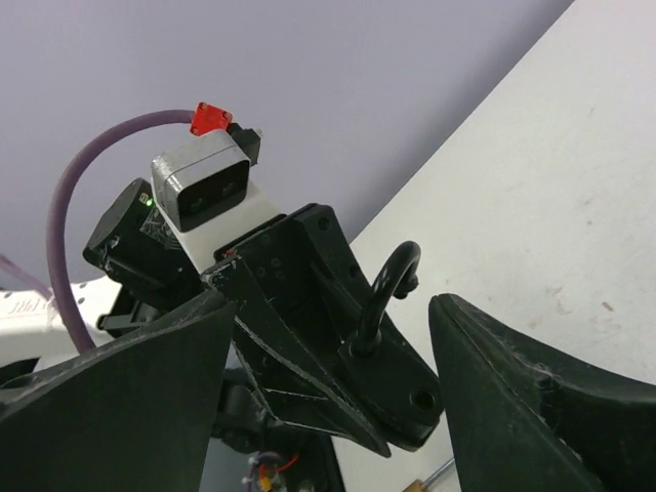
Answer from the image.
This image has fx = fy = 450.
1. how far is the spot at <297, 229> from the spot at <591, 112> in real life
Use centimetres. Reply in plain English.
Roughly 45.8 cm.
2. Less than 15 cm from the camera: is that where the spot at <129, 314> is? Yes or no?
no
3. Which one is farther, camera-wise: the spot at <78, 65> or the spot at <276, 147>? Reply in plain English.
The spot at <276, 147>.
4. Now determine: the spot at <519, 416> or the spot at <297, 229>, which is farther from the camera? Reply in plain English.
The spot at <297, 229>.
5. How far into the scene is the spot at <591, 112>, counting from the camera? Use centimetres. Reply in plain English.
Roughly 52.3 cm from the viewpoint.
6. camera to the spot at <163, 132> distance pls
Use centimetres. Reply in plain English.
The camera is 65.3 cm from the spot at <163, 132>.
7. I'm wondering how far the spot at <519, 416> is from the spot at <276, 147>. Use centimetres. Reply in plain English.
Roughly 66.5 cm.
